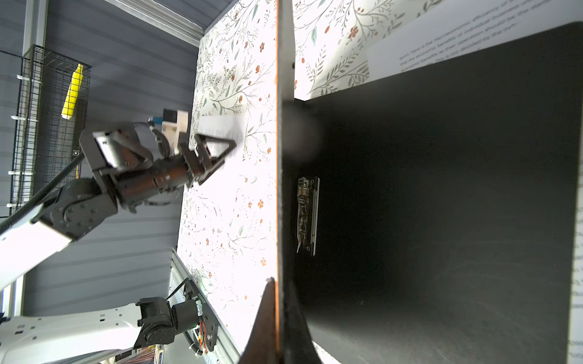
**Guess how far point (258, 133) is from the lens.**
Its depth is about 398 millimetres.

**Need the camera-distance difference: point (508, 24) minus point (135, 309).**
Approximately -278 millimetres.

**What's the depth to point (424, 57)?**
Its depth is about 197 millimetres.

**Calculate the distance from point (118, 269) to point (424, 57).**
Best guess: 917 millimetres.

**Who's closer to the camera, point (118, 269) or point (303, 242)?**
Point (303, 242).

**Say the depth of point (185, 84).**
Roughly 737 millimetres from the viewpoint.

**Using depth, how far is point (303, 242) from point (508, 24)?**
About 263 millimetres, straight-line.

